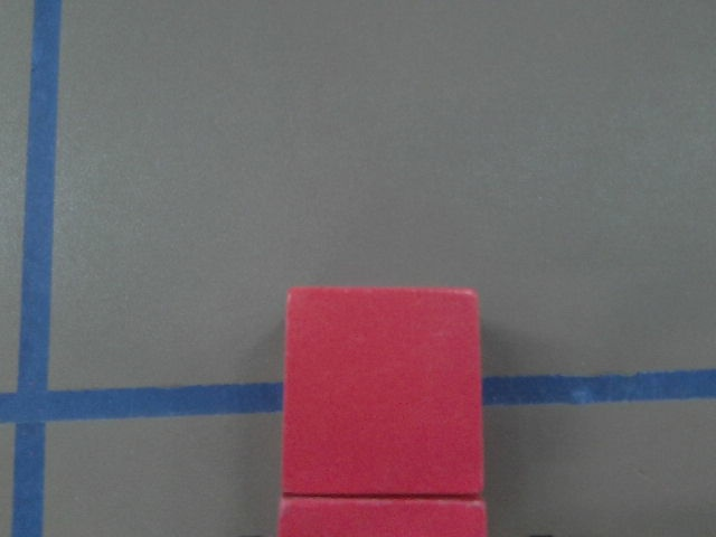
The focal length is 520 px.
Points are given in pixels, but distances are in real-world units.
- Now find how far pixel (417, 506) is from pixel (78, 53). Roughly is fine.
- 7 inches
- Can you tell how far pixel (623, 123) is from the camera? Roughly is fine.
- 8 inches
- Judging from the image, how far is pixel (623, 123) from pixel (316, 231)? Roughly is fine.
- 5 inches
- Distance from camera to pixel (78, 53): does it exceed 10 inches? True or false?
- false
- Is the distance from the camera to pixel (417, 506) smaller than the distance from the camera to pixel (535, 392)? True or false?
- true
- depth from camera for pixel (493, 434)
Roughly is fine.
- 7 inches
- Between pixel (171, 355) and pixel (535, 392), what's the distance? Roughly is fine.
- 5 inches
